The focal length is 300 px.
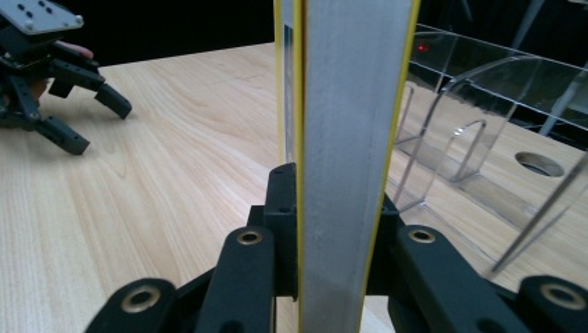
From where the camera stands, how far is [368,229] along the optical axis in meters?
0.064

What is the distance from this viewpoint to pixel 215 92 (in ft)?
1.466

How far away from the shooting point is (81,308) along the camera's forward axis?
182 mm

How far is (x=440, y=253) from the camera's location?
6.4cm

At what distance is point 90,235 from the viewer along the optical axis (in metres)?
0.226

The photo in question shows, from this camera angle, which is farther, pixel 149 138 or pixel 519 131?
pixel 519 131

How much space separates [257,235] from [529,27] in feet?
6.940

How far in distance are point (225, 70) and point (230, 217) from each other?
1.146 feet

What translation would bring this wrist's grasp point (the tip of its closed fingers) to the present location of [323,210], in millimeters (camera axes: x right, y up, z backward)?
(-3, -2, 50)

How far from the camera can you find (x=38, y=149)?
306 mm

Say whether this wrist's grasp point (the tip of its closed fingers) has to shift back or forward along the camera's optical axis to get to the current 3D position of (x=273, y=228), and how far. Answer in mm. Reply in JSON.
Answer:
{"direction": "back", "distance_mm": 36}

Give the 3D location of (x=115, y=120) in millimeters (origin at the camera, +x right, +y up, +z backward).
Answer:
(-216, 56, -365)

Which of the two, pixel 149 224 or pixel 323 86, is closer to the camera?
pixel 323 86

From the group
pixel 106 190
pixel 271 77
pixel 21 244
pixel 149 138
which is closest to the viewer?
pixel 21 244

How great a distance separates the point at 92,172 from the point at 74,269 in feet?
0.367

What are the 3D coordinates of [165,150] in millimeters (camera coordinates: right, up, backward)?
(-136, 17, -320)

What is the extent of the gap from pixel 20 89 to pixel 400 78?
35.8cm

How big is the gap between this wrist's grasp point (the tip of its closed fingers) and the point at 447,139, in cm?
15.1

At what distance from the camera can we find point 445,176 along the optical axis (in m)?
0.308

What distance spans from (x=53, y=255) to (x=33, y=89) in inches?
7.74

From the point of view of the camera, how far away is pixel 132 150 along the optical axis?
0.316 m

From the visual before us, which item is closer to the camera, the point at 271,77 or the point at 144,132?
the point at 144,132

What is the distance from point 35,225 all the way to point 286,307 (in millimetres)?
202

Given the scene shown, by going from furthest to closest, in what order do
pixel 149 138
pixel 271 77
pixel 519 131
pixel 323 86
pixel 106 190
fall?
pixel 271 77 > pixel 519 131 > pixel 149 138 > pixel 106 190 > pixel 323 86

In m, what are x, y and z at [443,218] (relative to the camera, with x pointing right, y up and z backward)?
(0.132, -0.046, -0.265)

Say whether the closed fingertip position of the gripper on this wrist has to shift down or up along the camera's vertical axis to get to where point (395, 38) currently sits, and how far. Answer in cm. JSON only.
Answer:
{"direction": "up", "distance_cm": 2.7}

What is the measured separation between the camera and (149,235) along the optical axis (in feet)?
0.754
